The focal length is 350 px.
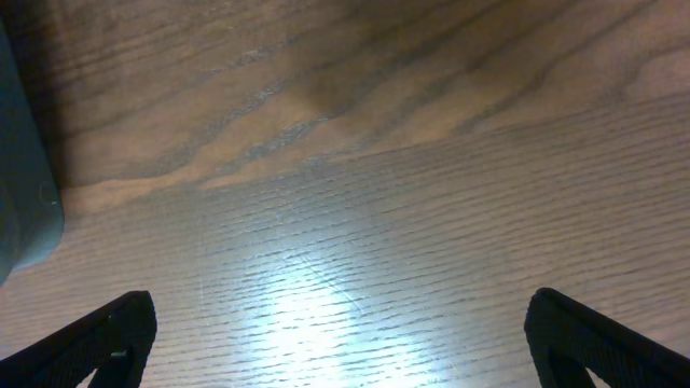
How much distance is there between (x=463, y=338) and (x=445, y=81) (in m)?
0.14

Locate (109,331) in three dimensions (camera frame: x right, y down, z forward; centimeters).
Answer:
(-4.9, 2.9, 7.3)

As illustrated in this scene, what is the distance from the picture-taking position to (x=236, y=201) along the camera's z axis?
0.650ft

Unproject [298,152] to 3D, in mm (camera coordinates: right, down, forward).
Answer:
(-24, -22, 188)

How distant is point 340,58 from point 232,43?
5.9 centimetres

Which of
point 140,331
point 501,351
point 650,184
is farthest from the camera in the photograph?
point 501,351

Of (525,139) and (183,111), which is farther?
(183,111)

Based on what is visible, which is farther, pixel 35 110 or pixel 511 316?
pixel 35 110

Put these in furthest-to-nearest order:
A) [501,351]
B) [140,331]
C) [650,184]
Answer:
[501,351] → [650,184] → [140,331]

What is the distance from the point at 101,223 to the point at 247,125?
11.4 cm

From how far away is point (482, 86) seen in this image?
0.17 m

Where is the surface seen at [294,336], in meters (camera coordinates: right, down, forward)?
(-0.028, 0.085, 0.205)

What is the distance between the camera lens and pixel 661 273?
6.73 inches

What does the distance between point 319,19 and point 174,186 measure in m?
0.12

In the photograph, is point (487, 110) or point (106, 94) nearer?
point (487, 110)

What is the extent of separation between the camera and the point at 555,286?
179 mm

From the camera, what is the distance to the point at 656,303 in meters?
0.17

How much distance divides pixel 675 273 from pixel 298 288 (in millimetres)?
192

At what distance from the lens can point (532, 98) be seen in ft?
0.55

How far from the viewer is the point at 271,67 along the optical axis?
18.4cm

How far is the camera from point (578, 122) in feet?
0.55

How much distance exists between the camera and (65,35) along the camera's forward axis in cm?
19.8

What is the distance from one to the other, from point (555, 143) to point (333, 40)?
12.1cm
